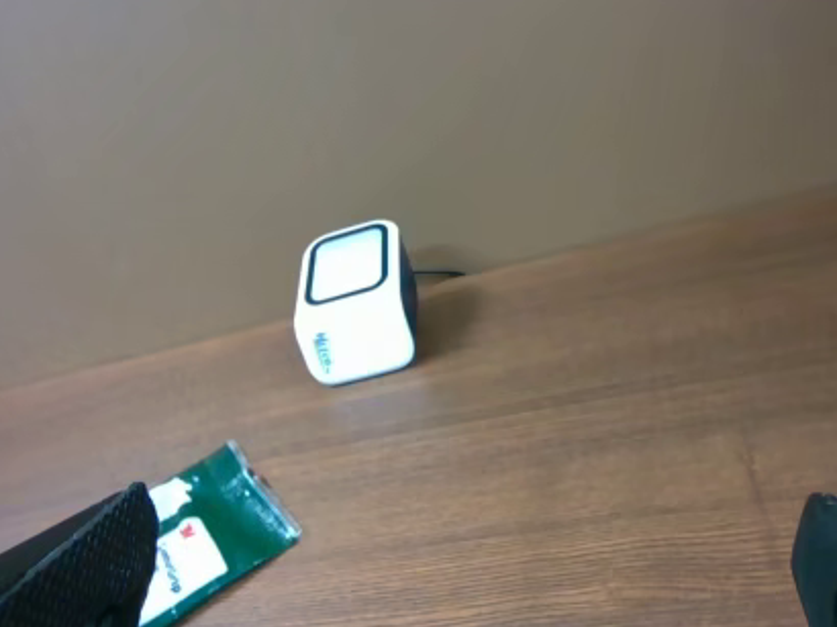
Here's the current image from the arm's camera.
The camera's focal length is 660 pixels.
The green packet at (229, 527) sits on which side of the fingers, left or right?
left
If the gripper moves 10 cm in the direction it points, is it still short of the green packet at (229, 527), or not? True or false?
True.
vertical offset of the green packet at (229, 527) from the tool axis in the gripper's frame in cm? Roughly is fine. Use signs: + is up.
-23
